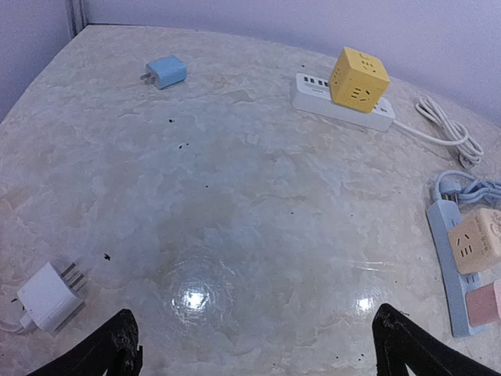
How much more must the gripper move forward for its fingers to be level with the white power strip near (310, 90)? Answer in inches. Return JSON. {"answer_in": 12.2}
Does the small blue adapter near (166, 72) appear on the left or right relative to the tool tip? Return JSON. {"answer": "left"}
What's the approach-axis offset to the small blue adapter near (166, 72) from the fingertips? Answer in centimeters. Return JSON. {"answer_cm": 29.9}
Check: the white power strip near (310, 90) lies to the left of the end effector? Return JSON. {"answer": false}
